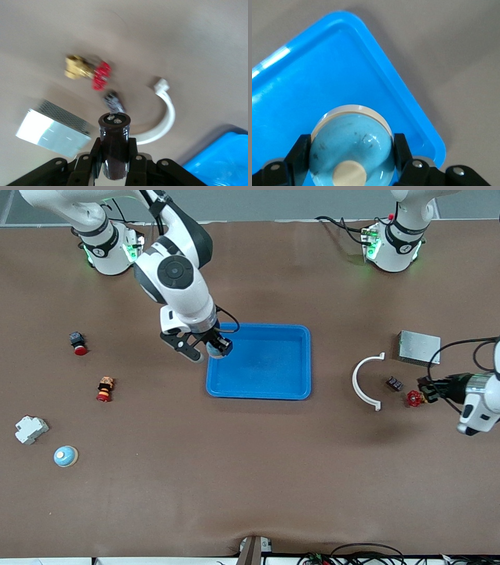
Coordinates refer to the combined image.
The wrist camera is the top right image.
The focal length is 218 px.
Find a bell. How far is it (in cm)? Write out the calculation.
Position in the image: (351, 153)
Edges: (310, 151), (393, 151)
Size in the image = 393 - 310 = 83 px
True size: about 5.3 cm
Distance = focal length * true size / size in the image = 218 * 5.3 / 83 = 13.9 cm
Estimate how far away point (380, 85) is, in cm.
31.4
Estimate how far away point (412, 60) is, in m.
0.308
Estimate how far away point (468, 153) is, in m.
0.330
